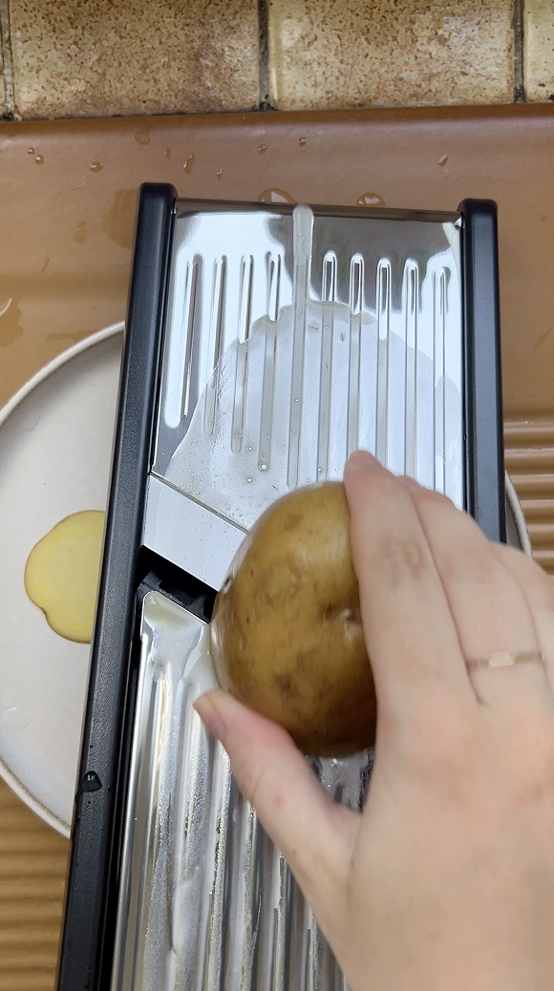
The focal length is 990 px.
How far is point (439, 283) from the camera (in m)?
0.411
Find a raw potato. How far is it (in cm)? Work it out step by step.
Location: (298, 624)
Opposite edges: (285, 495), (312, 753)
Span in pixels = √((312 - 285)² + (753 - 495)²) = 259 px
Physical span ≈ 7.8 cm
Depth = focal length × physical span / span in pixels = 990 × 7.8 / 259 = 29.8 cm
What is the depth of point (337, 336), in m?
0.402
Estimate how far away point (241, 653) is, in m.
0.304
